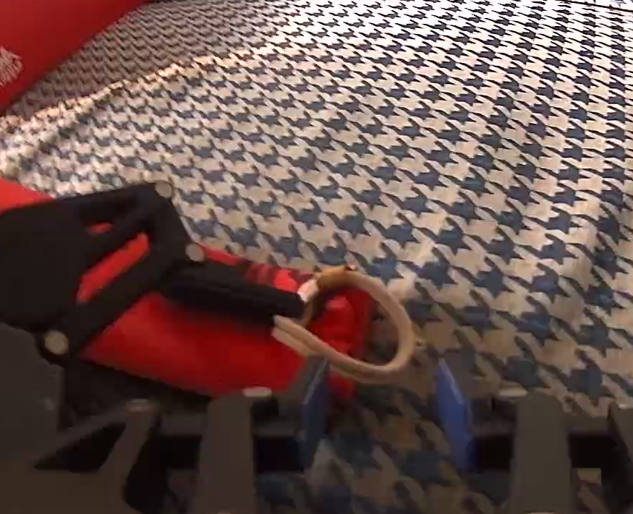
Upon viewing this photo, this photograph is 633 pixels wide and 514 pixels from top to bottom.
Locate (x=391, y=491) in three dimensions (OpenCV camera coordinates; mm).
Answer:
(25, 85, 181)

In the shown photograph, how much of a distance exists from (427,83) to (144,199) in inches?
10.00

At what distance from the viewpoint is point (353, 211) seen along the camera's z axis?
0.289 meters

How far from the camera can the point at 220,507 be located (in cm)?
6.7

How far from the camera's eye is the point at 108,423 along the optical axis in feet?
0.314

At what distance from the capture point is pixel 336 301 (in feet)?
0.750

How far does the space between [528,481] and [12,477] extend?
0.079 m

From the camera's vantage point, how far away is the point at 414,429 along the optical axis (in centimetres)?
19.4

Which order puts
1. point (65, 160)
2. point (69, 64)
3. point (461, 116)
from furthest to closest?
point (69, 64) → point (65, 160) → point (461, 116)

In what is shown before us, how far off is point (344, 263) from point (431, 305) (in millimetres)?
51

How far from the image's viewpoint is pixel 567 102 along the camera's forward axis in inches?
13.12

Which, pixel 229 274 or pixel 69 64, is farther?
pixel 69 64

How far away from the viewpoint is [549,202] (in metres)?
0.269

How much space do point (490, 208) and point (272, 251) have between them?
116 millimetres

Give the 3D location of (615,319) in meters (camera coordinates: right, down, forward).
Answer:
(0.126, 0.027, 0.203)

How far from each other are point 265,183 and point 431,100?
13.5 cm

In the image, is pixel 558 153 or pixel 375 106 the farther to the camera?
pixel 375 106

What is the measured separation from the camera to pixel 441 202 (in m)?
0.283

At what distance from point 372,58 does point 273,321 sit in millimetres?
286

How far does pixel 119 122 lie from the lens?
429mm

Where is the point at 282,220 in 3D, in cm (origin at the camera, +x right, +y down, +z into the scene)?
(-1.9, -2.0, 29.5)

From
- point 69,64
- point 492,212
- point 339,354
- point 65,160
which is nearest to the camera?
point 339,354

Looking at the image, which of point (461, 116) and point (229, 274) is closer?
point (229, 274)
